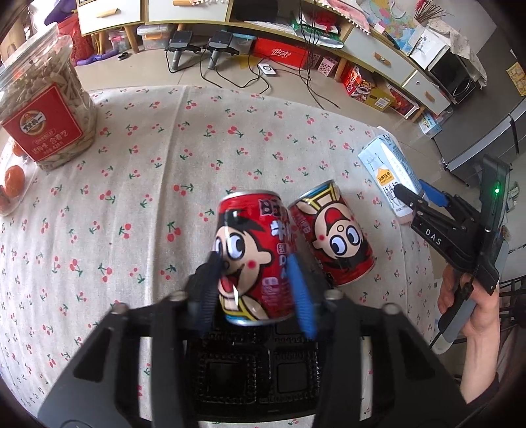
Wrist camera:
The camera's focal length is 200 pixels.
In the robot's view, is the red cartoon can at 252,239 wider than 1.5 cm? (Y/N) Y.
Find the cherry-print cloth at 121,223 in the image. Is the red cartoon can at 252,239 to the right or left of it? right
